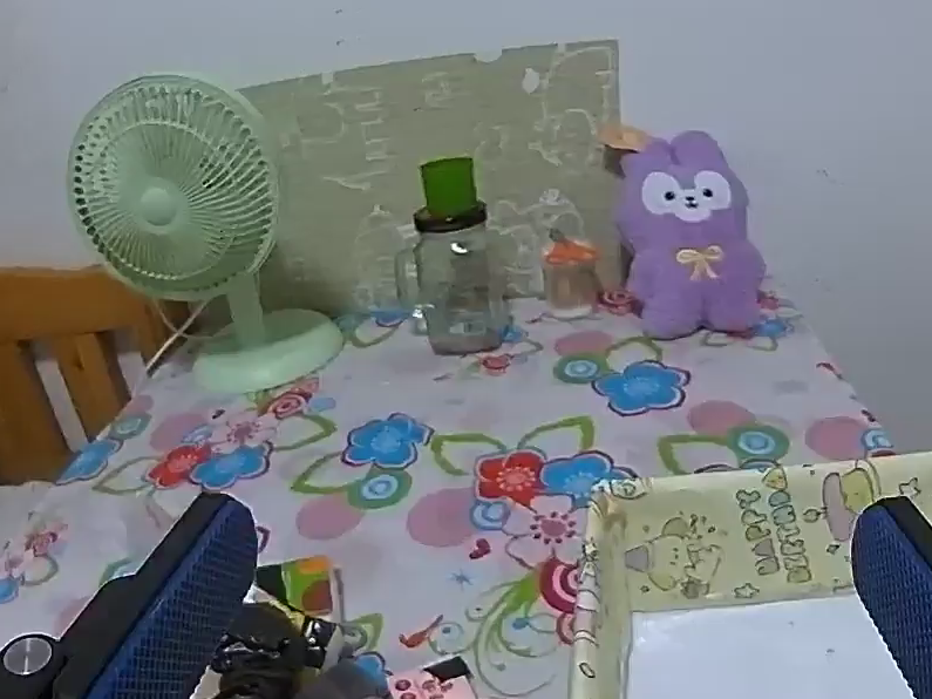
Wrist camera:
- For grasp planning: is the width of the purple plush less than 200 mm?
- Yes
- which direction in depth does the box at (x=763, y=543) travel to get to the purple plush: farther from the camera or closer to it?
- Farther
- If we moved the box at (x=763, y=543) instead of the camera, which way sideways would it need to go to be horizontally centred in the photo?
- Left
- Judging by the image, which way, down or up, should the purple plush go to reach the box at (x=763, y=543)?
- Down
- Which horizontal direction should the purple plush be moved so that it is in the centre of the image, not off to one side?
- Left
